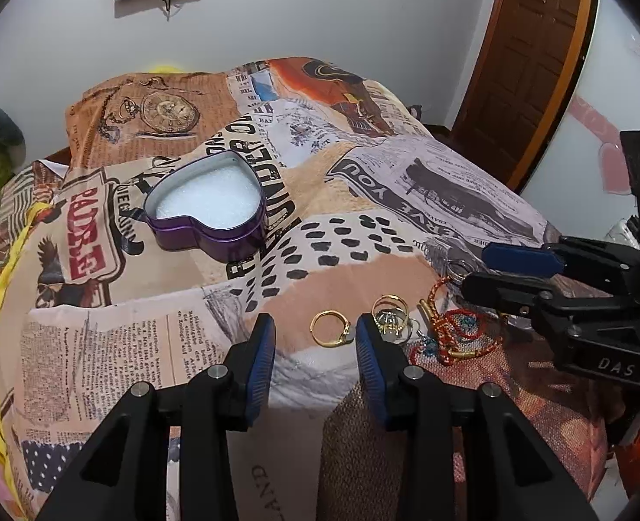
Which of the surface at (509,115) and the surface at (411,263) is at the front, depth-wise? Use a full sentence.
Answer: Of the surface at (509,115) and the surface at (411,263), the one in front from the camera's view is the surface at (411,263).
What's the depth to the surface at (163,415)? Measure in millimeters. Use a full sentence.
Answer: From the viewpoint of this photo, the surface at (163,415) is 61 millimetres away.
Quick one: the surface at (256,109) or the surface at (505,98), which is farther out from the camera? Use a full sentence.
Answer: Between the surface at (505,98) and the surface at (256,109), the greater distance from the camera belongs to the surface at (505,98).
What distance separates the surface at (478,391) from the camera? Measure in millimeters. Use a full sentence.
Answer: Seen from the camera, the surface at (478,391) lies at a depth of 63 millimetres.
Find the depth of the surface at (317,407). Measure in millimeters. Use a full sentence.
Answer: The depth of the surface at (317,407) is 97 millimetres.
